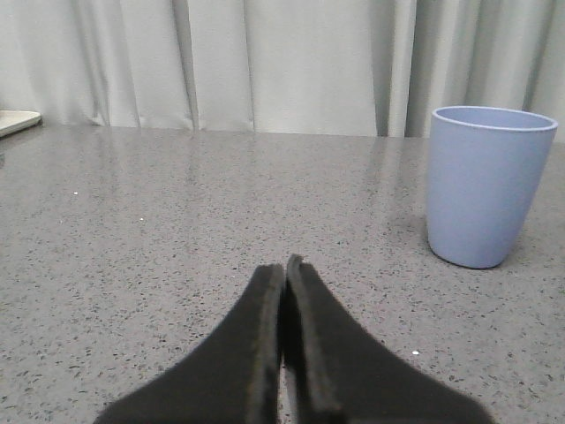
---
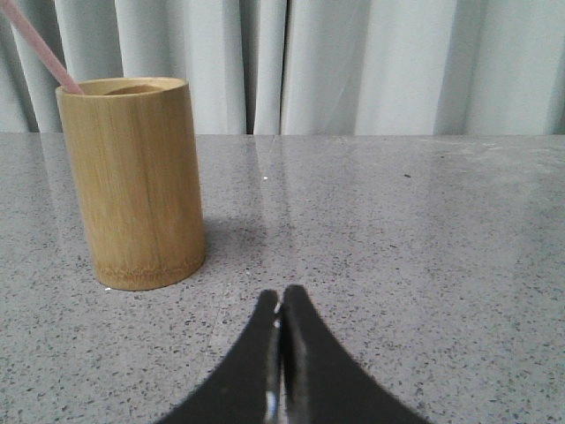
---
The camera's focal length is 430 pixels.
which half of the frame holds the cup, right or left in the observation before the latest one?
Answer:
right
